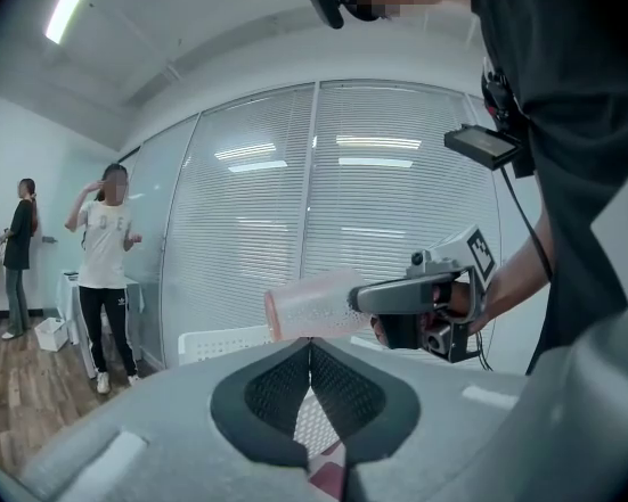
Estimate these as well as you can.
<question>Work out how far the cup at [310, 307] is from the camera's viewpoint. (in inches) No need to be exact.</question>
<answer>6in</answer>
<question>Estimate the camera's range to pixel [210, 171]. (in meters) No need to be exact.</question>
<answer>1.09m</answer>
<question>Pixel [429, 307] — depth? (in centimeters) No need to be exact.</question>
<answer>14cm</answer>
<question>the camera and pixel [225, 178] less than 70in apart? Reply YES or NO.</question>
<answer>YES</answer>
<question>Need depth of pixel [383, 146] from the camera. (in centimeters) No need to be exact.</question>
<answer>87cm</answer>
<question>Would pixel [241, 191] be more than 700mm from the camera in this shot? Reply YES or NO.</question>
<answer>YES</answer>
